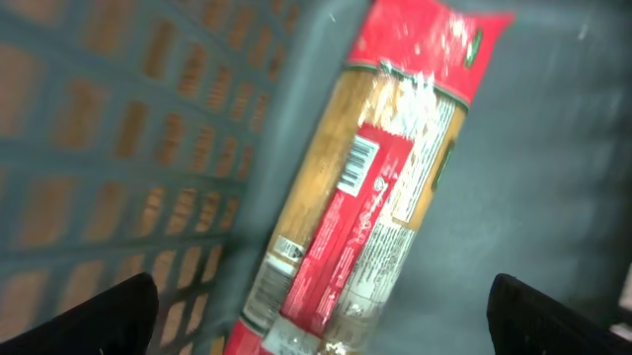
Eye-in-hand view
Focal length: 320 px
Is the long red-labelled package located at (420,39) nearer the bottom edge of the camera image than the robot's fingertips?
no
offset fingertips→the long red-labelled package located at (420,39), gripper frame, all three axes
right by 2.4in, up by 2.5in, forward by 5.1in
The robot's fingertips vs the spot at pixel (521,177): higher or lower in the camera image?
lower
